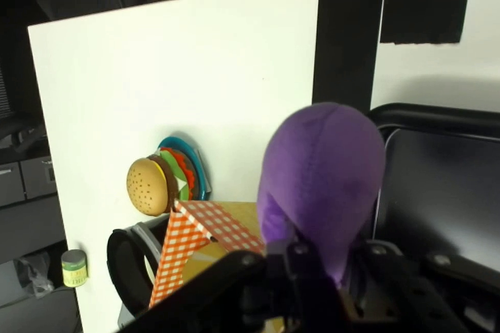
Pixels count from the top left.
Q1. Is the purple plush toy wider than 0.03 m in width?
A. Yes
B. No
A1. A. Yes

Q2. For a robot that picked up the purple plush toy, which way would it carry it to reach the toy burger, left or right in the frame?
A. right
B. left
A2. B. left

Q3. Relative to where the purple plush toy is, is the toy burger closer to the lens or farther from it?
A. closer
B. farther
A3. B. farther

